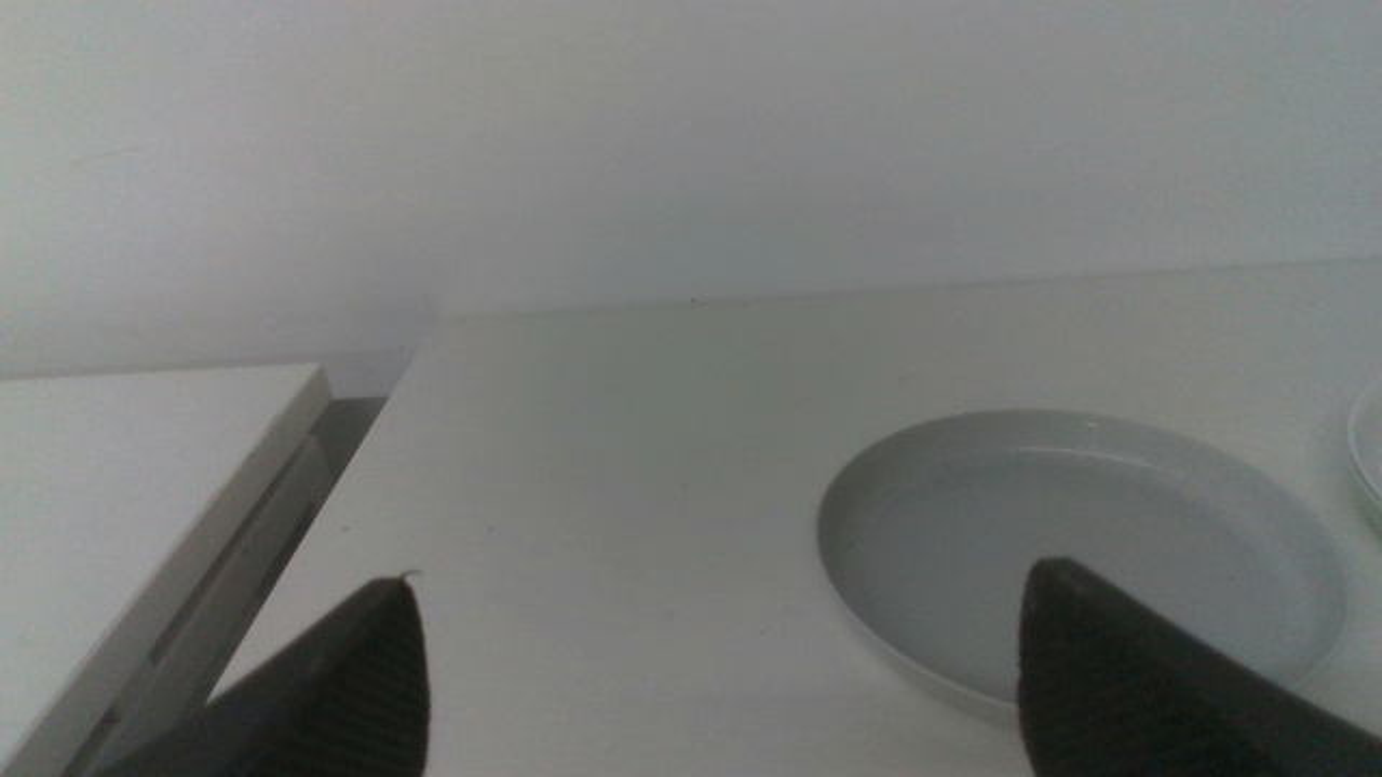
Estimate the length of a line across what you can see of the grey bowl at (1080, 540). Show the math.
Real size ~ 18.1 cm
Opposite edges: (828, 573), (1321, 528)
Apparent size = sqrt((1321 - 828)**2 + (573 - 528)**2) = 495 px
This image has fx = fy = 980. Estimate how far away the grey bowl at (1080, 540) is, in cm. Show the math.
Depth = focal length * real size / apparent size = 980 * 18.1 / 495 = 35.8 cm
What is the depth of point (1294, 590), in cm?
34.8
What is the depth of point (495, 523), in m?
0.435
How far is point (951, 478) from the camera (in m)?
0.432
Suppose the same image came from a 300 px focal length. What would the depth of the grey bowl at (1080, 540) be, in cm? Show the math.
Depth = focal length * real size / apparent size = 300 * 18.1 / 495 = 11.0 cm
